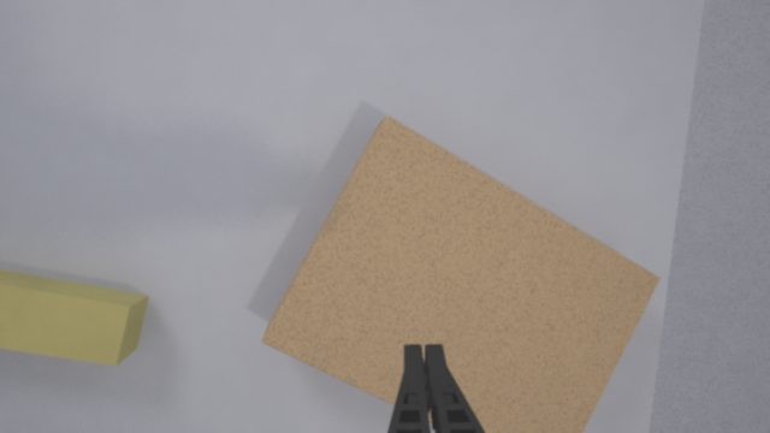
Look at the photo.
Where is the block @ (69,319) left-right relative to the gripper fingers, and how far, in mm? Maybe 176 mm left.
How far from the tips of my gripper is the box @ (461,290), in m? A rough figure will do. Roughly 0.11 m.
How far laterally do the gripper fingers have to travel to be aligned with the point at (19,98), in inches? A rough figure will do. 9 in left, more or less.
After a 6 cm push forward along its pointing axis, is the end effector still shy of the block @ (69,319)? yep
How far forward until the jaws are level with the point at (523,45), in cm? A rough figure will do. Roughly 19 cm ahead of the tips.
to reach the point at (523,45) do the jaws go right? yep
